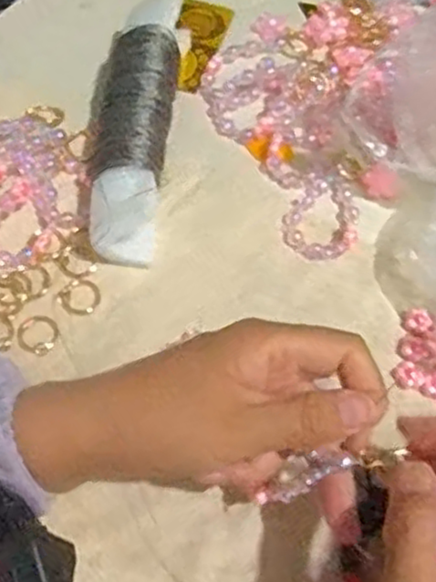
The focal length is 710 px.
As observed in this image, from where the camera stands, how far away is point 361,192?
45.1 centimetres

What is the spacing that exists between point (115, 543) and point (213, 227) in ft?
0.636

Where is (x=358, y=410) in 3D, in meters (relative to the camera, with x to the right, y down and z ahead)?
(0.060, 0.051, 0.299)

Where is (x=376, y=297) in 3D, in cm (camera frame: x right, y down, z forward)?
(9.2, 0.4, 41.6)

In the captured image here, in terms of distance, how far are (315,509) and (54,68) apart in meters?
0.326

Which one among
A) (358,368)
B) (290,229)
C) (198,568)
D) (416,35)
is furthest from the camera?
(290,229)

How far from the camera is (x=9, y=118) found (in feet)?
1.478

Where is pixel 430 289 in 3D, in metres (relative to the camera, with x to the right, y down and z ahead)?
(0.124, 0.000, 0.415)

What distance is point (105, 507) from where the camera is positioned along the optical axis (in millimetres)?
354

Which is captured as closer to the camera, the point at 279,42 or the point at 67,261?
the point at 67,261

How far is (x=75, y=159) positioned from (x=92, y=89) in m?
0.058

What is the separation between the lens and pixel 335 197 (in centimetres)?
44.9

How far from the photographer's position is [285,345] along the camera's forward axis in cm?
30.4

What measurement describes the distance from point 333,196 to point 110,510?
0.234 m

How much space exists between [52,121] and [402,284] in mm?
245

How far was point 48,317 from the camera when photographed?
15.79 inches

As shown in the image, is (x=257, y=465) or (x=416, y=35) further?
(x=416, y=35)

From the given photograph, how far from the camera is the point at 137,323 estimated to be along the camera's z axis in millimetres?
404

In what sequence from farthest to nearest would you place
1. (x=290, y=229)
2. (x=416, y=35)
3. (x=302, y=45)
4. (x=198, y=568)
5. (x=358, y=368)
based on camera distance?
(x=302, y=45) > (x=290, y=229) > (x=416, y=35) > (x=198, y=568) > (x=358, y=368)

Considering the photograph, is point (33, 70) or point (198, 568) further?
point (33, 70)

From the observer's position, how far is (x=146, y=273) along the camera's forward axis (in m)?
0.418

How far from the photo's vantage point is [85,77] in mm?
478
